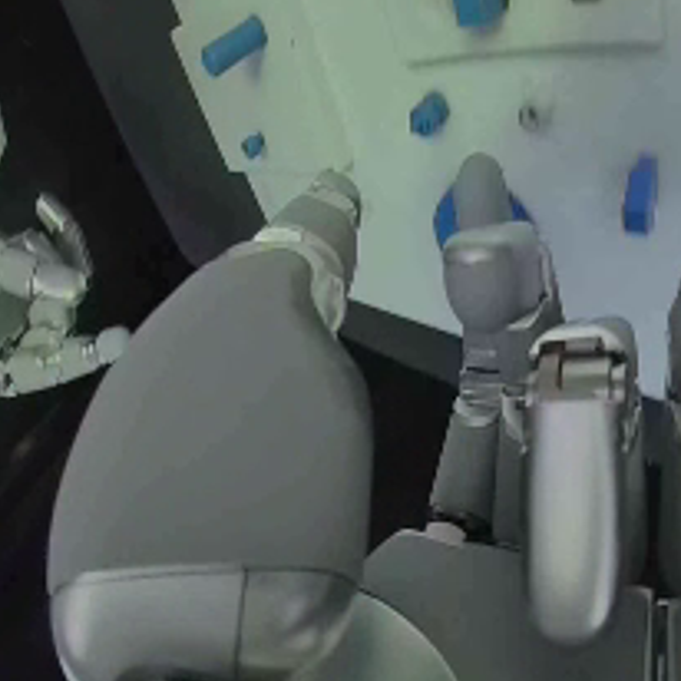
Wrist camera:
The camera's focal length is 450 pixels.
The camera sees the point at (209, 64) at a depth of 22.4 cm.
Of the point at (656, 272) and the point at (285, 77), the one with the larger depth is the point at (285, 77).
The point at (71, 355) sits 28.0 cm from the camera.
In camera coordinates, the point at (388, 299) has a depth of 33.8 cm.
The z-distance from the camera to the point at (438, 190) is 23.8 cm.
